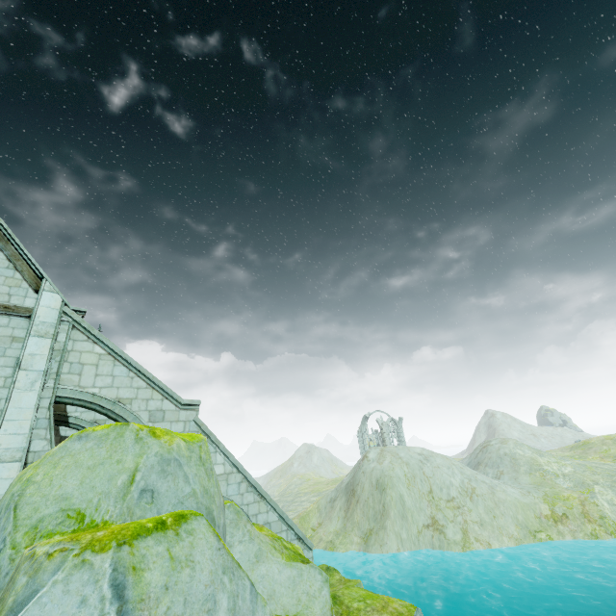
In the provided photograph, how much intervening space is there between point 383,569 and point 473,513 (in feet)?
32.9

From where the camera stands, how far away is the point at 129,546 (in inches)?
135

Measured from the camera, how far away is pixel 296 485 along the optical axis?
63281 mm

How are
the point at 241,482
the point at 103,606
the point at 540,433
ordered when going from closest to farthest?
the point at 103,606 → the point at 241,482 → the point at 540,433

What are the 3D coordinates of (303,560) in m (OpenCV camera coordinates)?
(-0.13, 7.77, 9.47)

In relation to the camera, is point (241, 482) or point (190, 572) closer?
point (190, 572)

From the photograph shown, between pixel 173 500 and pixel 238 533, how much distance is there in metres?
5.20

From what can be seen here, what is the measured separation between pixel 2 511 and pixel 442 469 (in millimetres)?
37049

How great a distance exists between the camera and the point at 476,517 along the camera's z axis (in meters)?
29.2

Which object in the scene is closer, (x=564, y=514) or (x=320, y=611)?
(x=320, y=611)

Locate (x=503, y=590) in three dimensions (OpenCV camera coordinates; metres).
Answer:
(14.81, 21.35, 23.28)

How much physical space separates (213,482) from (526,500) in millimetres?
36408

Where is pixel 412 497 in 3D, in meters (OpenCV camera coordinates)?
(10.54, 19.09, 31.09)

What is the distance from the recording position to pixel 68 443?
17.3 feet

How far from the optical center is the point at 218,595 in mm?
3795

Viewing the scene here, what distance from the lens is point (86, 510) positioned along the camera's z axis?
440 centimetres

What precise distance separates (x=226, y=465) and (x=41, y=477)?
25.5 feet

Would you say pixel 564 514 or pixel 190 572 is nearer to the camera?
pixel 190 572

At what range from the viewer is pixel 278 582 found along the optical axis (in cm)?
857

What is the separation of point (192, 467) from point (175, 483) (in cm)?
48

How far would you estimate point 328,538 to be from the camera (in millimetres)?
32438

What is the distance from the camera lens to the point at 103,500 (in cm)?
452

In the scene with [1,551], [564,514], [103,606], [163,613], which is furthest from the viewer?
[564,514]
